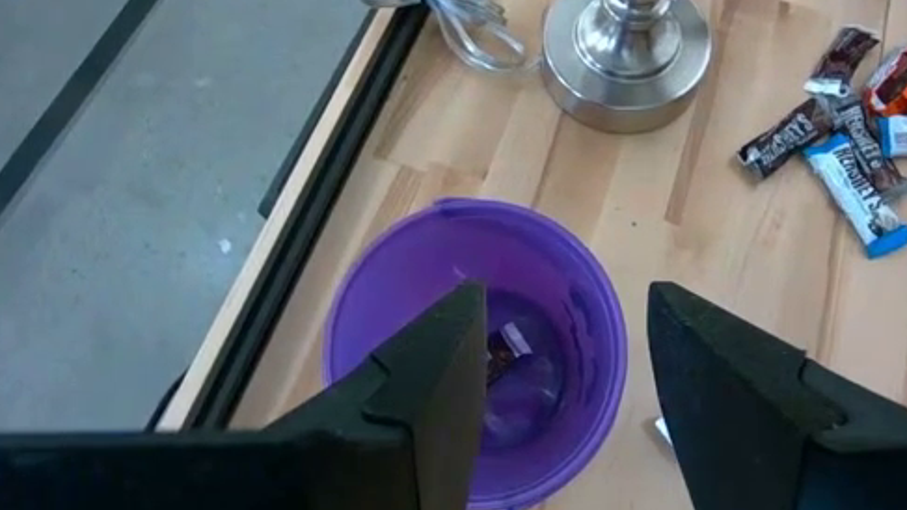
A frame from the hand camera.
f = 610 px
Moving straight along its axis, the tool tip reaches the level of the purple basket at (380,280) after 19.7 centimeters.
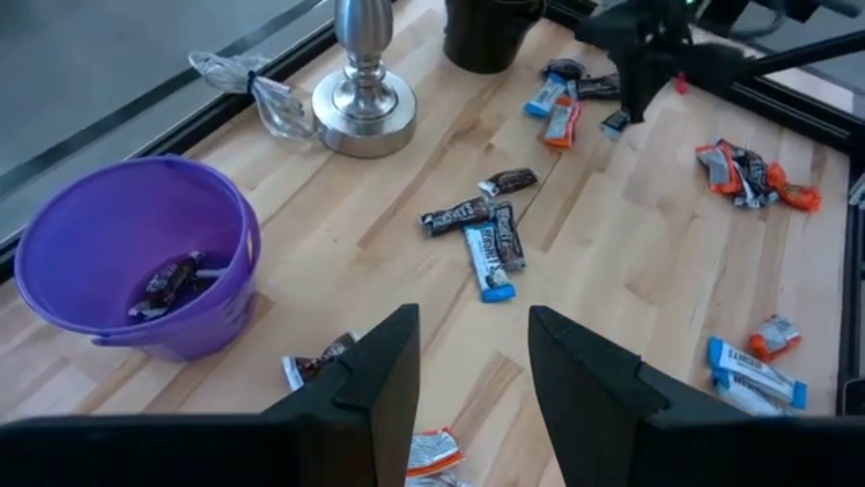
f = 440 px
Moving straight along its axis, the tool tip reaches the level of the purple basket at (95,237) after 23.1 centimeters.
